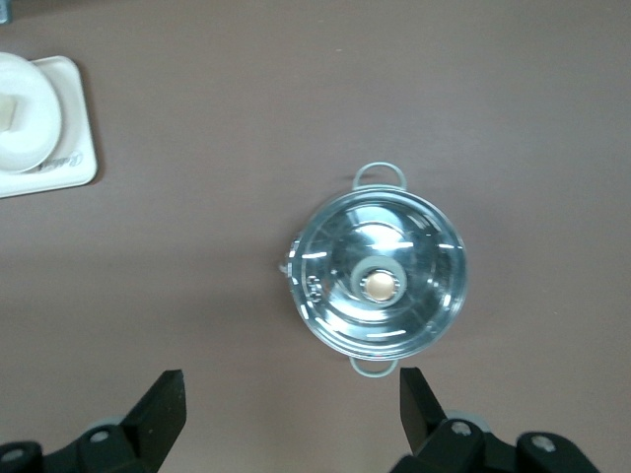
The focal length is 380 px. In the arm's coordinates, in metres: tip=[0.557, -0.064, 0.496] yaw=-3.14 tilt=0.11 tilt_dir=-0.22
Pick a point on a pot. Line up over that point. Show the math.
Pot: at (376, 270)
Where the gripper would land: (337, 250)
Error right in the picture ~ 0.054 m
Error up in the picture ~ -0.012 m
Picture right, in the arm's axes = (cos(yaw), sin(yaw)) = (cos(-3.14), sin(-3.14)) = (-1.000, -0.002)
Picture up, in the arm's axes = (-sin(yaw), cos(yaw)) = (0.002, -1.000)
Move = error right * picture right + error up * picture up = 0.054 * (-1.000, -0.002) + (-0.012) * (0.002, -1.000) = (-0.054, 0.012) m
New position = tip + move = (0.557, -0.064) + (-0.054, 0.012) = (0.503, -0.052) m
Distance to move = sqrt((-0.054)**2 + 0.012**2) = 0.055 m
Lined up before the move (within 0.02 m)? 0.055 >= 0.02, so no
